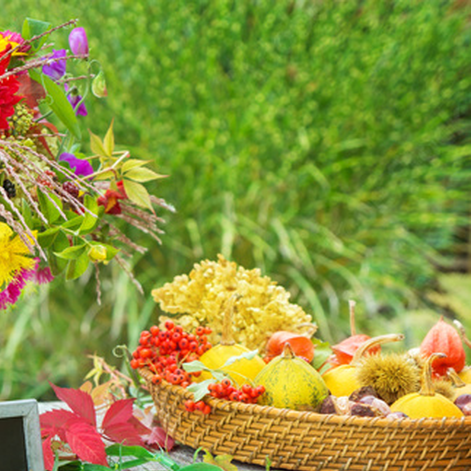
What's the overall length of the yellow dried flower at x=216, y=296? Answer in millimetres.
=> 173 millimetres.
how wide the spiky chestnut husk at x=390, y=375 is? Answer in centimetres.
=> 6.1 centimetres.
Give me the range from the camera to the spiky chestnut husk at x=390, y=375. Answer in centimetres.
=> 107.6 centimetres.
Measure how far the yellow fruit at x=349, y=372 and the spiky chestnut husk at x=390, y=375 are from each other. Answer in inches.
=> 1.7 inches.
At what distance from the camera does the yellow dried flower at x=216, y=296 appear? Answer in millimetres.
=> 1194 millimetres.
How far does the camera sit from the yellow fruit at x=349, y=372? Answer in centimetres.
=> 110.5 centimetres.
